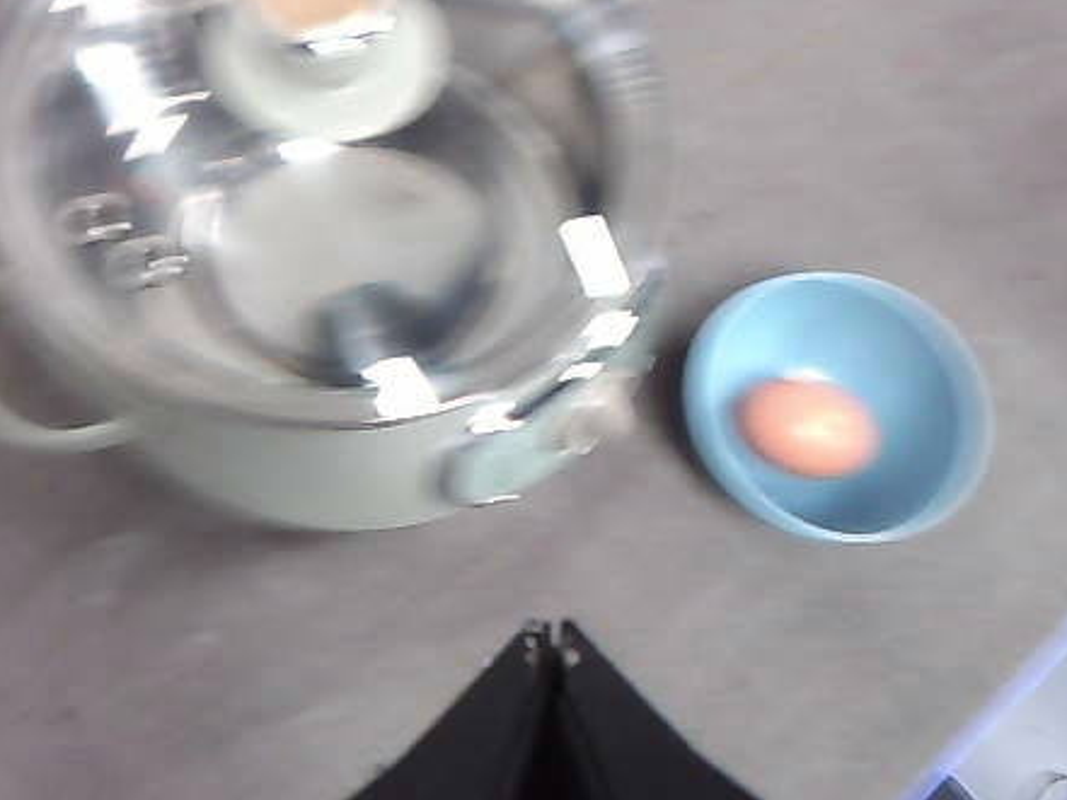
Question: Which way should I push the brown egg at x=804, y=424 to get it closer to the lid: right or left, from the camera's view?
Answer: Left.

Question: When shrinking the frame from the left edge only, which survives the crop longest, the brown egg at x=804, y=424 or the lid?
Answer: The brown egg.

